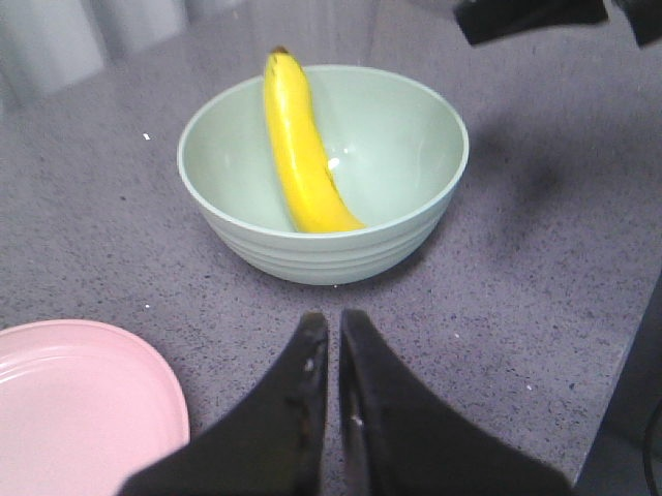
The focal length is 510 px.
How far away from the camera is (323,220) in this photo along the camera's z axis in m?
0.369

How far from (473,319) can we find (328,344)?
284 mm

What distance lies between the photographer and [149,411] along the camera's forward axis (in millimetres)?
300

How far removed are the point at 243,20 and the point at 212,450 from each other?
747 mm

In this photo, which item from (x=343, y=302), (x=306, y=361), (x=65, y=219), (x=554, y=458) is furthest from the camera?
(x=65, y=219)

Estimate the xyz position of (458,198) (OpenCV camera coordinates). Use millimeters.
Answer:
(111, -25, 446)

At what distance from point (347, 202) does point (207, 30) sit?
41.4 cm

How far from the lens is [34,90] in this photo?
1.945 feet

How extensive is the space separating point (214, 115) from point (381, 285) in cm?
17.8

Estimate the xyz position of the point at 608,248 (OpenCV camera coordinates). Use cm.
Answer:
(21.6, 1.6, 40.1)

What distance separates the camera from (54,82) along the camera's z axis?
60.6 cm

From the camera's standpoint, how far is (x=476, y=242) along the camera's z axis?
409 mm

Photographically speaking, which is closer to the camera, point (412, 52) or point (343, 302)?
point (343, 302)

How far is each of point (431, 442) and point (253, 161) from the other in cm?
37.2

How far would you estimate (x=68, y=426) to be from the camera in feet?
0.991

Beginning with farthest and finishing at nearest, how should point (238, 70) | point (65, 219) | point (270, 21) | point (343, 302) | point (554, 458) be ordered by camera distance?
point (270, 21) → point (238, 70) → point (65, 219) → point (343, 302) → point (554, 458)

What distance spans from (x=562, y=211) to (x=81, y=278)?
38.9 cm

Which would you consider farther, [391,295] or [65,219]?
[65,219]

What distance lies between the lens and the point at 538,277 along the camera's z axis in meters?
0.382

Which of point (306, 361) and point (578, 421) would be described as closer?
point (306, 361)

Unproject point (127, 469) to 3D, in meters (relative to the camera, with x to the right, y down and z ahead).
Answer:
(-0.112, 0.133, 0.283)

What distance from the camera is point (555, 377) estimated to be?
323 mm

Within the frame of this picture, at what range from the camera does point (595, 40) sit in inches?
25.79
